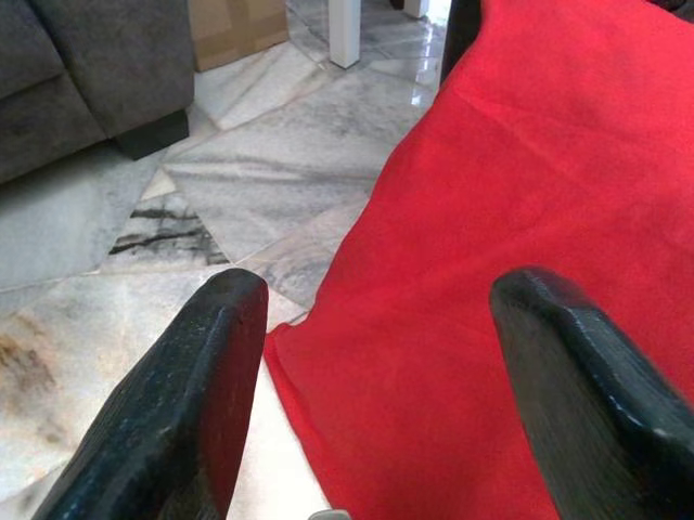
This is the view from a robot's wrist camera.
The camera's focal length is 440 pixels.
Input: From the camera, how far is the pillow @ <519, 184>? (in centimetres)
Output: About 28.5 cm
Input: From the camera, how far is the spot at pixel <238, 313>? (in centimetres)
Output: About 7.7 cm
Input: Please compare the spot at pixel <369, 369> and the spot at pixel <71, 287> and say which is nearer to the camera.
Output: The spot at pixel <369, 369>
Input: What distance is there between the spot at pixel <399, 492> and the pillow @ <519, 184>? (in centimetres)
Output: About 29.7 cm
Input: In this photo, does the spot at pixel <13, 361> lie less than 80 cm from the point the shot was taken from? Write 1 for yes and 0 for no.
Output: 1
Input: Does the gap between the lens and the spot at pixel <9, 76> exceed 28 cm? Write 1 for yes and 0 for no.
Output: 1
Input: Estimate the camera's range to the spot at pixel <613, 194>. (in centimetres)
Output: About 24.7 cm
